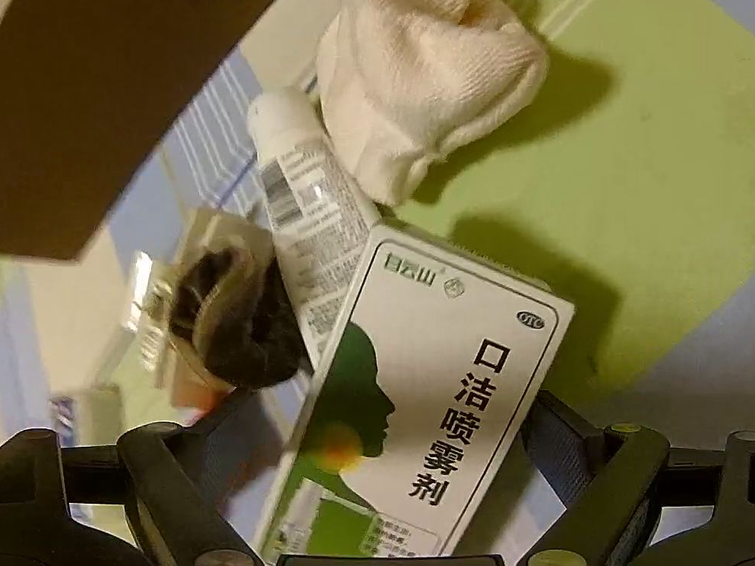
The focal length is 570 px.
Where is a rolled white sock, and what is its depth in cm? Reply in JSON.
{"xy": [423, 74], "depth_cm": 14.4}
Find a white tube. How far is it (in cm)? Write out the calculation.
Location: (301, 188)
Endpoints: (273, 233), (376, 209)
Span in pixels = √((376 − 273)² + (233 − 209)²) = 106 px
Physical span ≈ 4.0 cm
Depth = focal length × physical span ÷ span in pixels = 570 × 4.0 ÷ 106 = 21.5 cm
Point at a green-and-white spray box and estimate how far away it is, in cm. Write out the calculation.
Location: (431, 393)
Endpoints: (313, 386), (501, 460)
Span in pixels = √((501 − 313)² + (460 − 386)²) = 202 px
Physical span ≈ 5.6 cm
Depth = focal length × physical span ÷ span in pixels = 570 × 5.6 ÷ 202 = 15.8 cm
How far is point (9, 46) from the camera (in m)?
0.195
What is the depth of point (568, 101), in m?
0.172
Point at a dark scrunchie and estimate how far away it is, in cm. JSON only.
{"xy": [233, 325], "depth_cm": 18.7}
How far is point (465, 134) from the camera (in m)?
0.155
